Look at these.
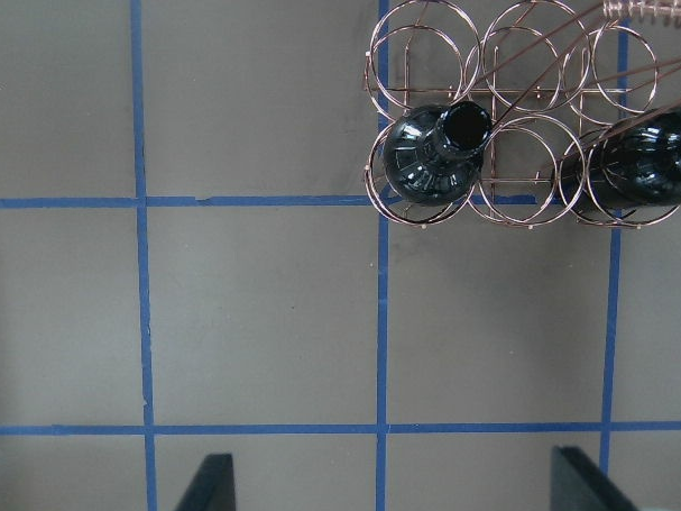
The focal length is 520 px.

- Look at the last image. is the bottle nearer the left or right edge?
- Right.
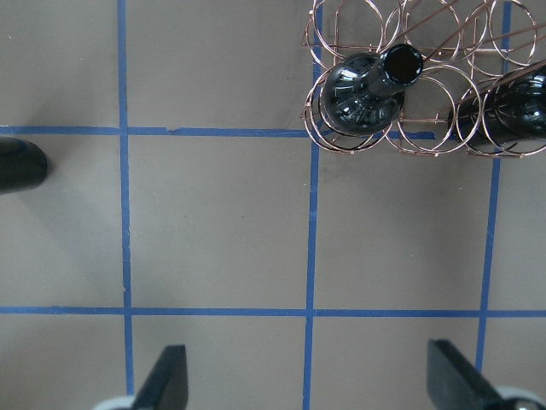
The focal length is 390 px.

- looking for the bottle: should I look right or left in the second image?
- Right.
